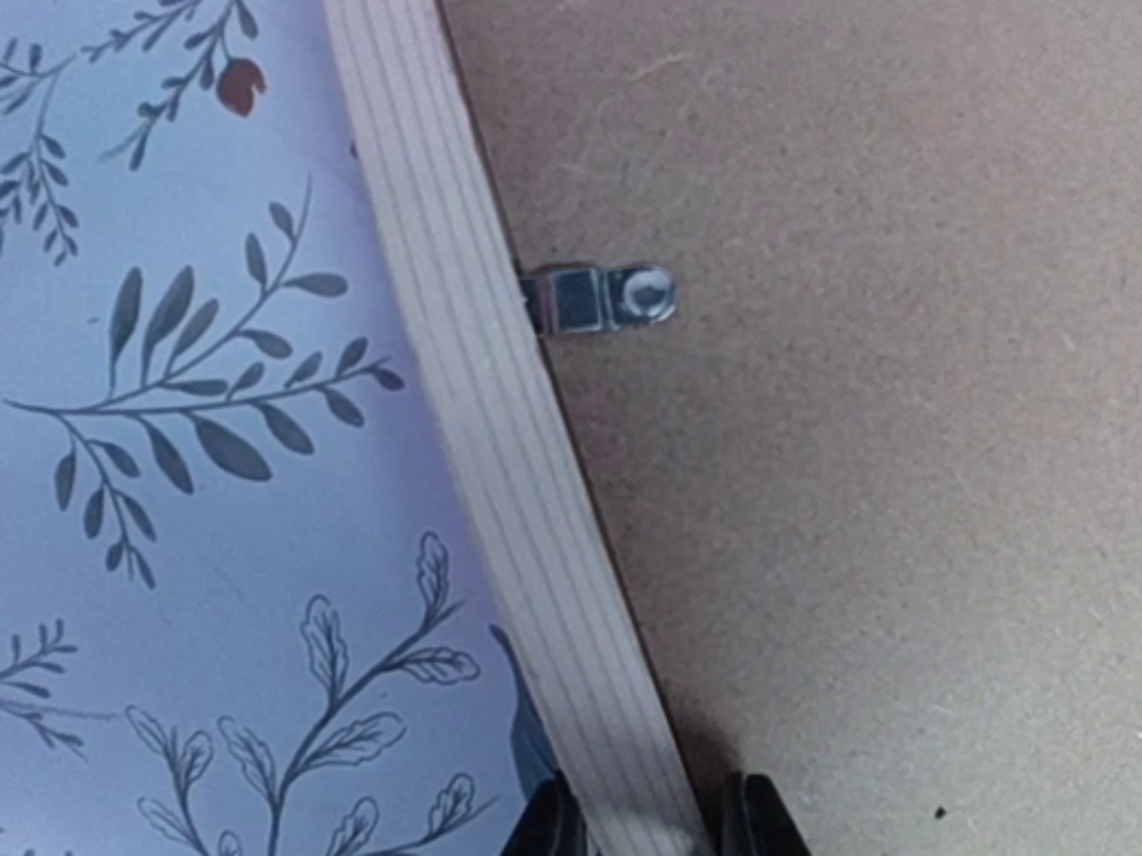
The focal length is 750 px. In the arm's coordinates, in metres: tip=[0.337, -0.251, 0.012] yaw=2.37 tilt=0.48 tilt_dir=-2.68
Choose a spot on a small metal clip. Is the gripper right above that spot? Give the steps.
Small metal clip: at (573, 298)
Spot straight below the gripper: (650, 801)
Offset right in the image ≈ -0.010 m
Offset up in the image ≈ 0.069 m
Image right, in the arm's axes = (cos(yaw), sin(yaw)) = (cos(2.37), sin(2.37)) = (-0.717, 0.697)
Image up, in the arm's axes = (-sin(yaw), cos(yaw)) = (-0.697, -0.717)
Move = offset right × image right + offset up × image up = -0.010 × (-0.717, 0.697) + 0.069 × (-0.697, -0.717) = (-0.041, -0.056) m
Target = tip + move = (0.337, -0.251) + (-0.041, -0.056) = (0.296, -0.307) m
Distance to move = √((-0.041)² + (-0.056)²) = 0.069 m
Lined up (within 0.02 m)? 0.069 ≥ 0.02, so no
